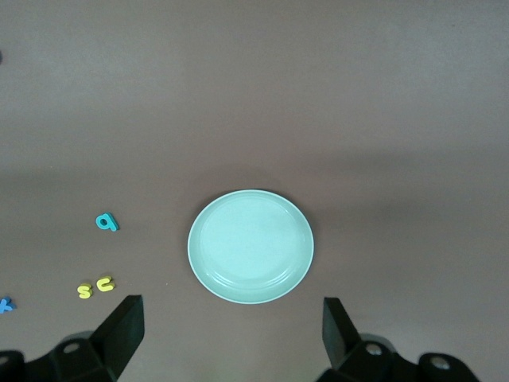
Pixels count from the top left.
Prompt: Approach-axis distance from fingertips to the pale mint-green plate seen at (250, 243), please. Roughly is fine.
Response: 33 cm ahead.

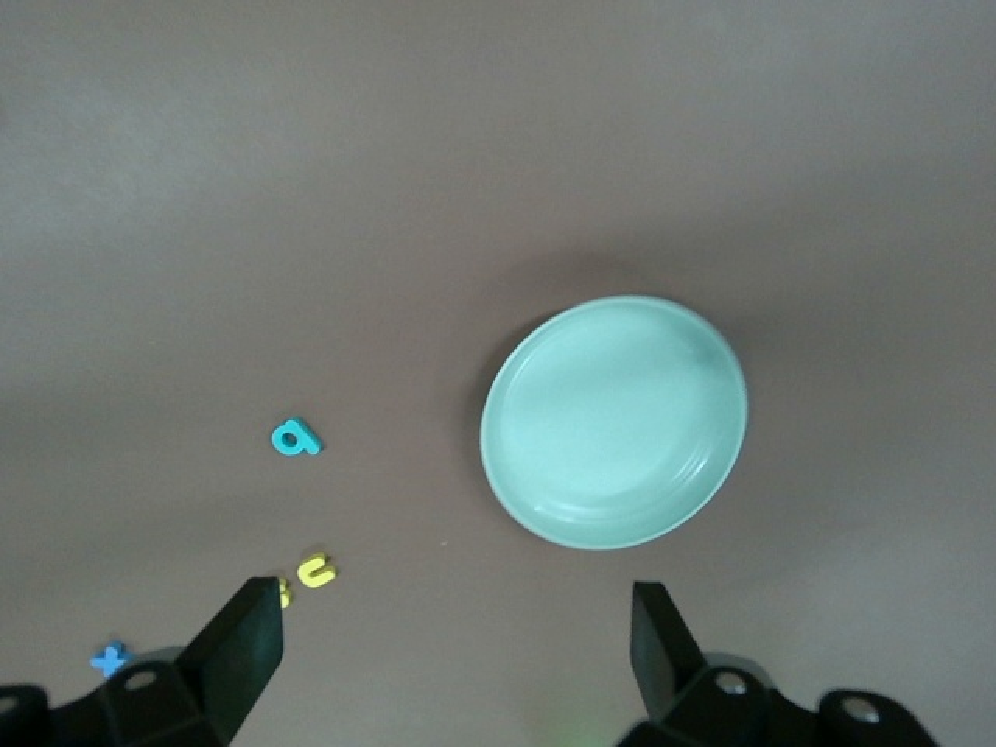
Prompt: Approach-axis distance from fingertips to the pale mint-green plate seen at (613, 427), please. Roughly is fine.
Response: 30 cm ahead.

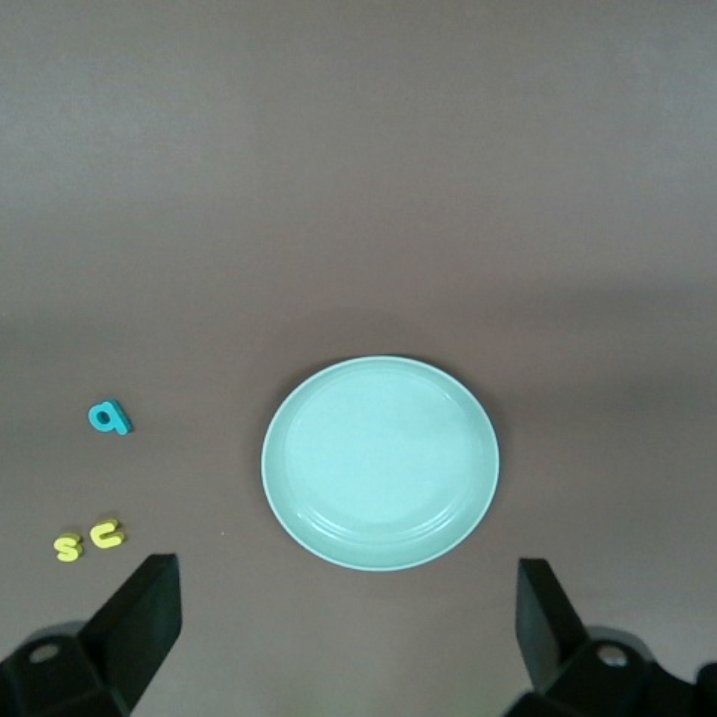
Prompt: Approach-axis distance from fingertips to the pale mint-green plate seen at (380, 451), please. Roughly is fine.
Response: 33 cm ahead.

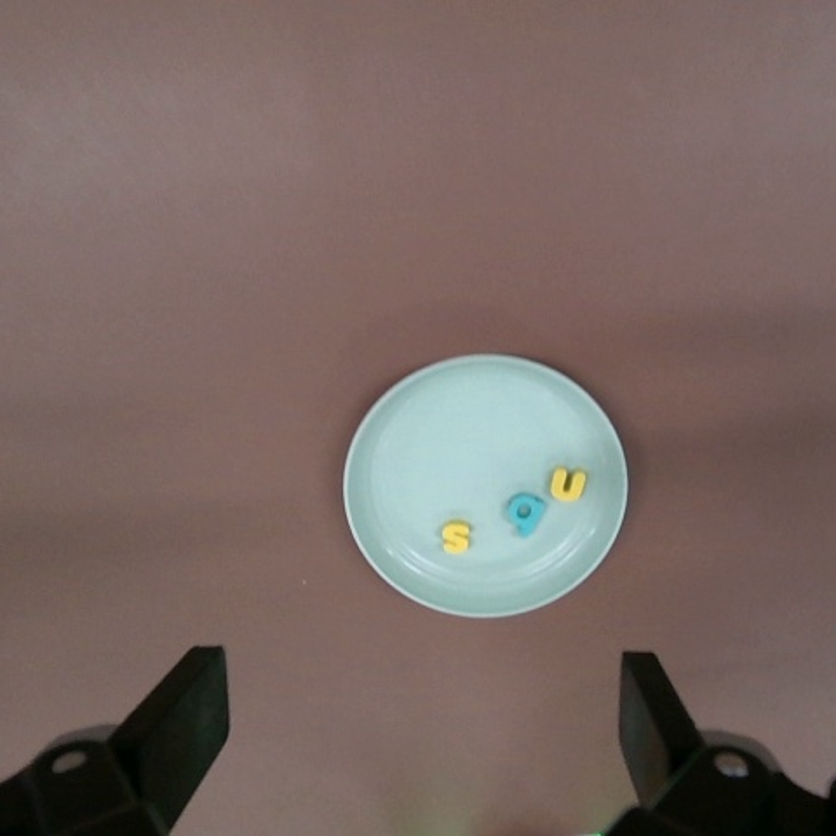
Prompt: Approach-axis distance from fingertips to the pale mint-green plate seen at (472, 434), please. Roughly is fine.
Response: 32 cm ahead.

